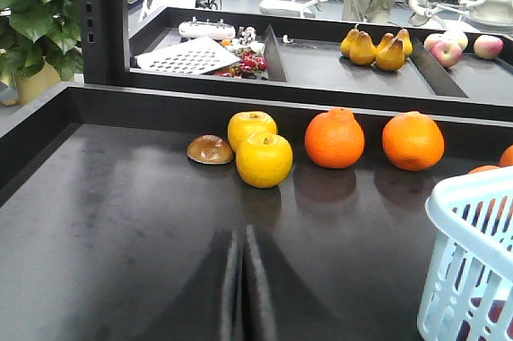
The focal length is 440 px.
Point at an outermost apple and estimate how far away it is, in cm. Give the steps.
Pixel: (446, 51)
Endpoints: (437, 42), (456, 61)
Span in pixels = sqrt((456 - 437)^2 + (61 - 42)^2) = 27 px
Real span ≈ 8.0 cm
Depth = focal length * real span / span in pixels = 440 * 8.0 / 27 = 130.4 cm
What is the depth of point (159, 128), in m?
0.813
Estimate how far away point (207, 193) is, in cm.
63.1
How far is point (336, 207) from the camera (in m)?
0.632
